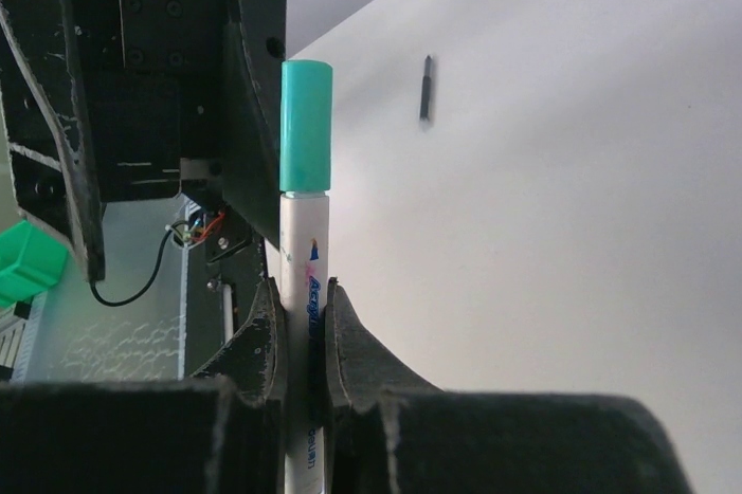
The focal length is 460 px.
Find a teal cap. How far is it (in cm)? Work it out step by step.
Position in the image: (305, 163)
Edges: (305, 192), (307, 60)
Size in the image = sqrt((307 - 305)^2 + (192 - 60)^2) = 132 px
Real size: about 2.9 cm
Distance from the camera = focal length * real size / size in the image = 460 * 2.9 / 132 = 10.1 cm
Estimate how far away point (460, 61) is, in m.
0.521
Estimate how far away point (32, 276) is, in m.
0.768
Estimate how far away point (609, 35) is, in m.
0.427
